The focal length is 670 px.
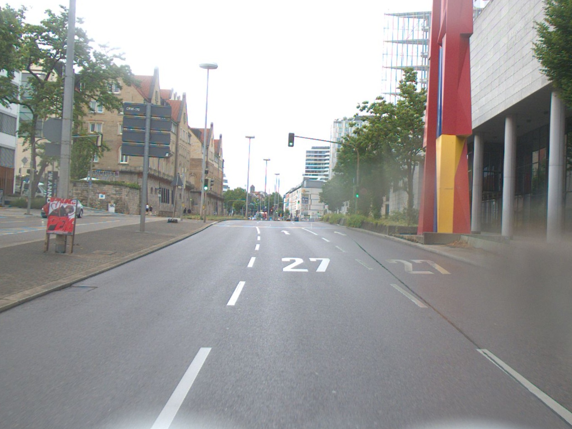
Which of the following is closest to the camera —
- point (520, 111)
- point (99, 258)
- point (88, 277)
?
point (88, 277)

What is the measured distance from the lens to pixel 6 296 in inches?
404

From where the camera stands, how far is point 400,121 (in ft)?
136

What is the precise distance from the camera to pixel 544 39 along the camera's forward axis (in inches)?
581

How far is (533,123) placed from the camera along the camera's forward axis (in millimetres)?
41364

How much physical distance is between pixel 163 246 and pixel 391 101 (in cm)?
2533

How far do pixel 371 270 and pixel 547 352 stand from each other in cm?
862

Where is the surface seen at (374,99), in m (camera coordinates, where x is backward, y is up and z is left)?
(-42.83, 7.06, -5.69)

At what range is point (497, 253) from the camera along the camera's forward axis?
66.4 feet

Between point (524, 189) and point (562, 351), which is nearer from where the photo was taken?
point (562, 351)

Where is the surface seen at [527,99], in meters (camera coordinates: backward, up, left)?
(-34.05, 5.68, -12.51)

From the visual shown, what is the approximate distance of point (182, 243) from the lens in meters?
24.9

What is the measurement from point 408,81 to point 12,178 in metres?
48.3

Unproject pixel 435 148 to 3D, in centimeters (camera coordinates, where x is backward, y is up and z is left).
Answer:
(-3088, 294, -696)

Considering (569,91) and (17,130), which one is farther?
(17,130)

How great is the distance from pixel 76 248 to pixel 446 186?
15.4 metres

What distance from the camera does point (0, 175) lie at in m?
71.0

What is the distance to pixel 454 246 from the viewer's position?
24.2 meters

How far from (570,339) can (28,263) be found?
36.0ft

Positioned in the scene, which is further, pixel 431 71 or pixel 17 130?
pixel 17 130

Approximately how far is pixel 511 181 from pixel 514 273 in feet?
80.7

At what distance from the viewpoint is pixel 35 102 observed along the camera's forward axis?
205 feet

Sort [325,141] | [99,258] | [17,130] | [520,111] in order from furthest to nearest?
[17,130] → [325,141] → [520,111] → [99,258]
